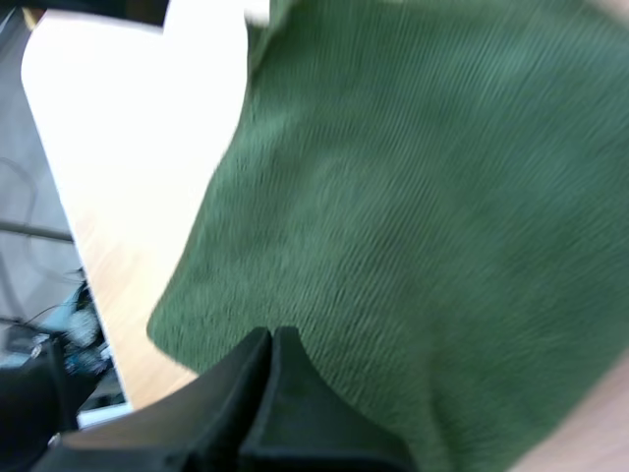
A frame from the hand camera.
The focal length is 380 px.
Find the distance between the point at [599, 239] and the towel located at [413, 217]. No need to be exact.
67 mm.
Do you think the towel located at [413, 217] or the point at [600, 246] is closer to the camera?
The point at [600, 246].
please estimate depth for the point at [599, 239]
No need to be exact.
130 mm.
